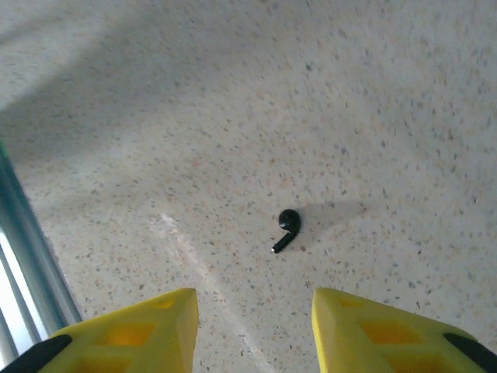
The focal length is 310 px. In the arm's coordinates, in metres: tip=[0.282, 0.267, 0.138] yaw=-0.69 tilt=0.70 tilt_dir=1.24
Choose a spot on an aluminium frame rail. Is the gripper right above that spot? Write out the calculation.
Aluminium frame rail: at (23, 256)
Where the gripper would land: (305, 272)
Gap right in the picture: about -0.278 m
Gap up in the picture: about 0.010 m
Picture right, in the arm's axes = (cos(yaw), sin(yaw)) = (cos(-0.69), sin(-0.69)) = (0.771, -0.637)
Picture up, in the arm's axes = (-sin(yaw), cos(yaw)) = (0.637, 0.771)
Move = gap right * picture right + gap up * picture up = -0.278 * (0.771, -0.637) + 0.010 * (0.637, 0.771) = (-0.208, 0.185) m
New position = tip + move = (0.282, 0.267) + (-0.208, 0.185) = (0.074, 0.452) m
Distance to move = sqrt((-0.208)^2 + 0.185^2) = 0.278 m
Lined up (within 0.02 m)? 0.278 >= 0.02, so no
